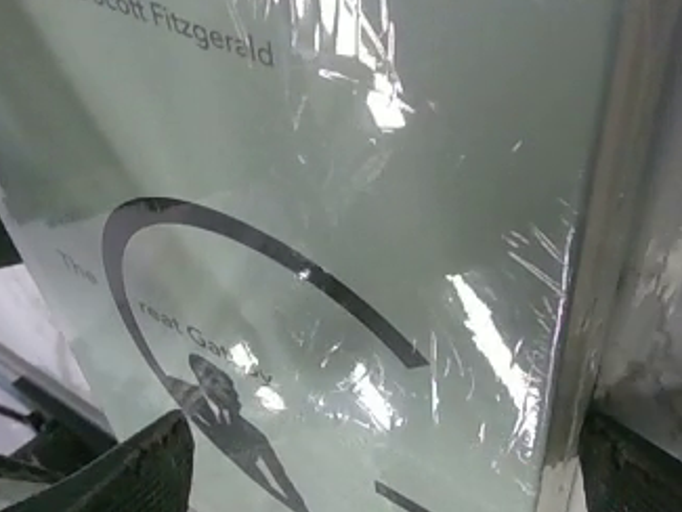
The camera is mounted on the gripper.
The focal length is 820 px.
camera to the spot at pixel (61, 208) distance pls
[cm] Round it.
Approx. 18 centimeters

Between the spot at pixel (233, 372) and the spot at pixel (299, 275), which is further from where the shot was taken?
The spot at pixel (233, 372)

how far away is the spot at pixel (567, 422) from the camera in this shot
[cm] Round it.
Approx. 13 centimeters

